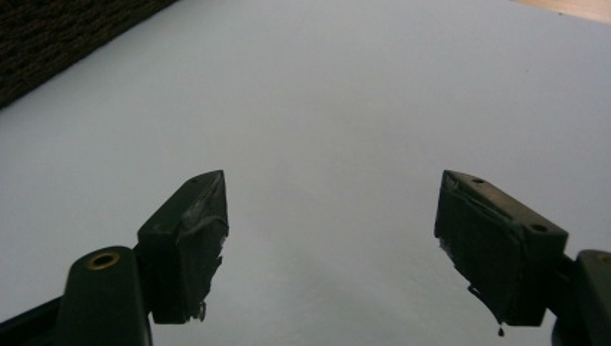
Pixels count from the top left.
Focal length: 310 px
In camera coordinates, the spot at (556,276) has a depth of 0.065 m.
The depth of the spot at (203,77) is 0.273 m.
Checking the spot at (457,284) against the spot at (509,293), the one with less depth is the spot at (509,293).
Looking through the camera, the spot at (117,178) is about 0.223 m away.
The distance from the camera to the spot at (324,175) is 0.209 m.
